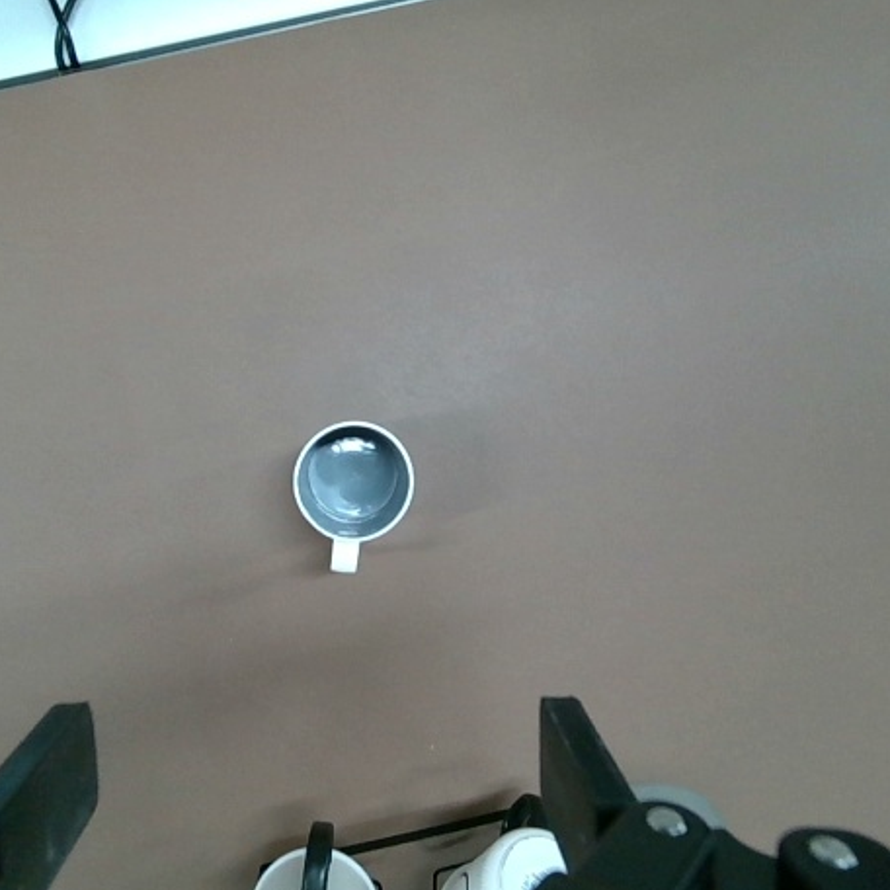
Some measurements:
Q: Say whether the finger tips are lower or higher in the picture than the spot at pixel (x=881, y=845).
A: higher
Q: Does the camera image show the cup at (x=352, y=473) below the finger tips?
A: no
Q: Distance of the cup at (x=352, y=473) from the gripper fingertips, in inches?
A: 16.4 inches
